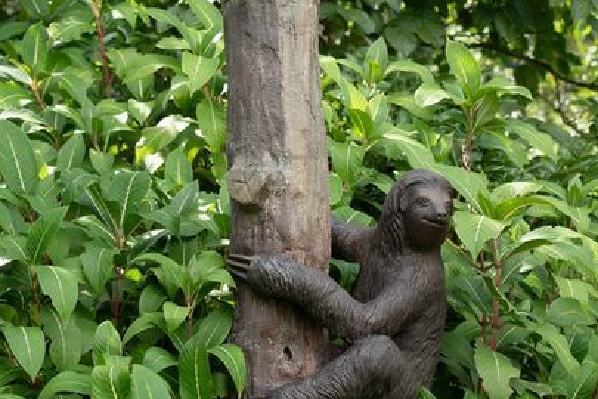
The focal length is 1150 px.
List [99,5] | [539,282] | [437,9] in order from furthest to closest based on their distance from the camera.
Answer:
[437,9]
[99,5]
[539,282]

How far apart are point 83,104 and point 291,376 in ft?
5.49

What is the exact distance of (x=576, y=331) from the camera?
13.4 ft

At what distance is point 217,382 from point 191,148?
137cm

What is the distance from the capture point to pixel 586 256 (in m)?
3.69

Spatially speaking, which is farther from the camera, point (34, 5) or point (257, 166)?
point (34, 5)

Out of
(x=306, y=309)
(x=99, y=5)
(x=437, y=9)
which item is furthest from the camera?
(x=437, y=9)

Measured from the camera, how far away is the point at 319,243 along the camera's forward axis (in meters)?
3.64

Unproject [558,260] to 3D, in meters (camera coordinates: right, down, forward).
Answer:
(0.94, 0.22, 4.14)

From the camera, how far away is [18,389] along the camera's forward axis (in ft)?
11.6

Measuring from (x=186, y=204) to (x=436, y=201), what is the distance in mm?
897

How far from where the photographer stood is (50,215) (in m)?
3.58

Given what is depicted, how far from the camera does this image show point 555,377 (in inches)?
155

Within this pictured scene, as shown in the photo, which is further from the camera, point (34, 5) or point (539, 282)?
point (34, 5)

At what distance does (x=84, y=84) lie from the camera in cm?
481

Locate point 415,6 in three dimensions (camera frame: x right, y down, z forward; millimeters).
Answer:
(639, -1054, 6319)

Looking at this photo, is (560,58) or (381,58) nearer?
(381,58)

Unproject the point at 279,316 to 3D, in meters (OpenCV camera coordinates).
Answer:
(-0.06, 0.36, 3.57)

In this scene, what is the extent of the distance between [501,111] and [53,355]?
9.86 ft

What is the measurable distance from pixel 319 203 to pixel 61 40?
190 centimetres

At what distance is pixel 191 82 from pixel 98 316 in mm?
973

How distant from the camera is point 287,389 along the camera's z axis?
345 cm

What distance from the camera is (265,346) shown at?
356 cm
